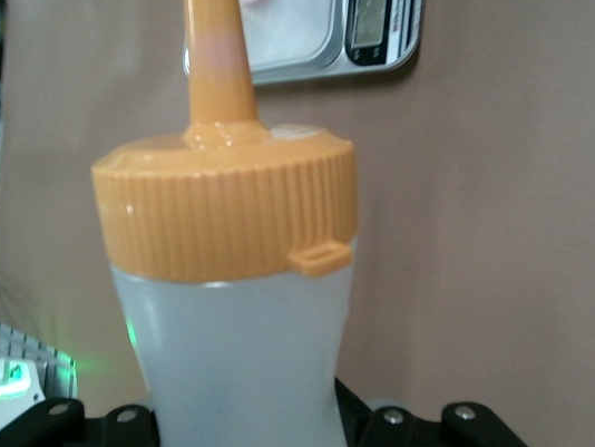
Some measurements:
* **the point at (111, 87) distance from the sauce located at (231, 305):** 48 cm
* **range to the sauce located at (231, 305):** 9 cm
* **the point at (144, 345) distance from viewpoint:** 10 cm
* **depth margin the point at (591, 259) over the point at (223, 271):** 14 cm
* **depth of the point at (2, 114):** 65 cm
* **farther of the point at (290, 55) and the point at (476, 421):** the point at (290, 55)
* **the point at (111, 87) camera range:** 49 cm
